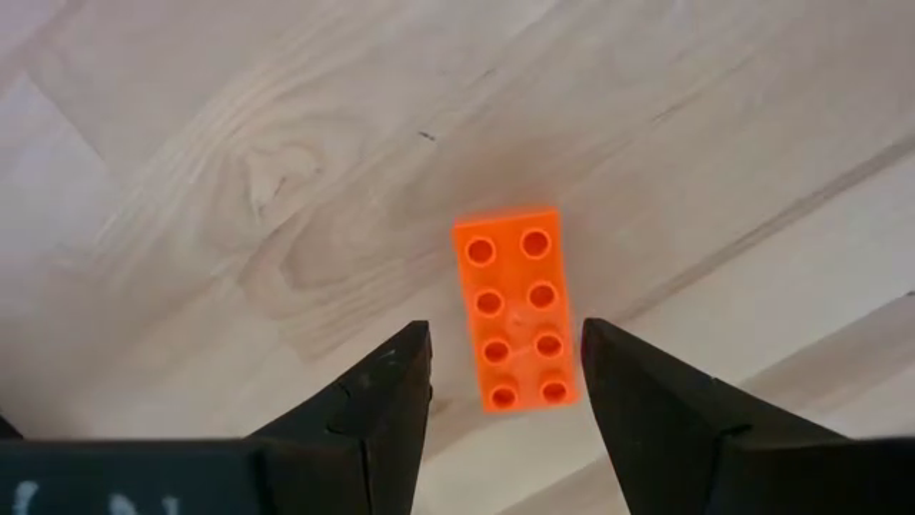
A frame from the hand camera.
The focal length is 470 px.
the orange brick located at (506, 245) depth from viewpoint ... 0.116 m
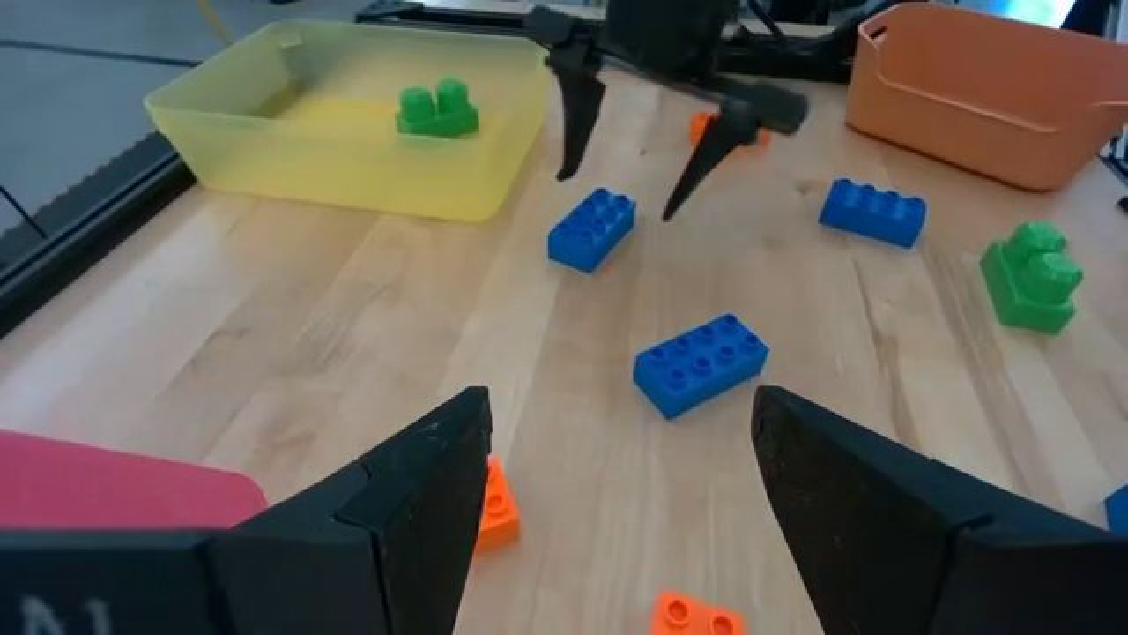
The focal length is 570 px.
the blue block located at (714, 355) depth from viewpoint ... 0.294 m
